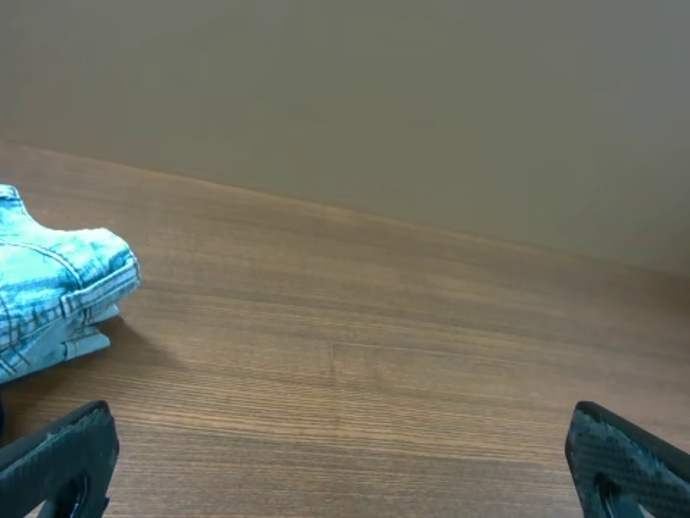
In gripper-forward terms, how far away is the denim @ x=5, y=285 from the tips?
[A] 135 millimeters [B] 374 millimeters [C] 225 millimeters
A
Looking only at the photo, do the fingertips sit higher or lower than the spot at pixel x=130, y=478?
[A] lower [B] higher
B
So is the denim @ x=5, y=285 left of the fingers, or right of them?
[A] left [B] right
A
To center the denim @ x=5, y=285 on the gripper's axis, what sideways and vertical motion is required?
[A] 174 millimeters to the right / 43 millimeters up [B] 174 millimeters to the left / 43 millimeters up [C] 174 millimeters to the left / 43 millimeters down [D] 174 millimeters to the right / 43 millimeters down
C
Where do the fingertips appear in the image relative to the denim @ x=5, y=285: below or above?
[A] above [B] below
B
